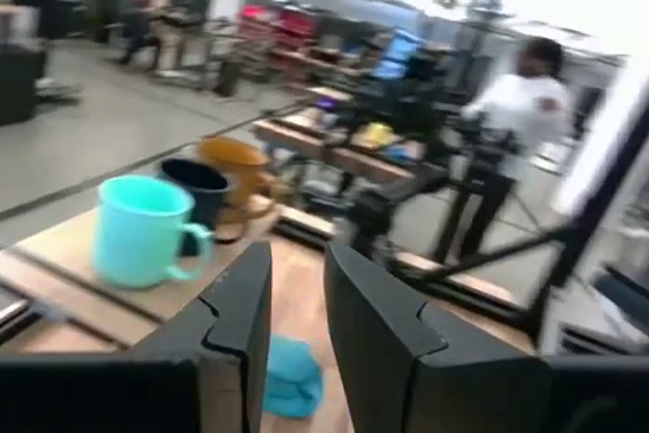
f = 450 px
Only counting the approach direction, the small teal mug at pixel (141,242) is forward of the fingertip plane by 27.4 cm.
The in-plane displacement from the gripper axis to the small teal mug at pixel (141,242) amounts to 12.3 cm left and 13.5 cm down.
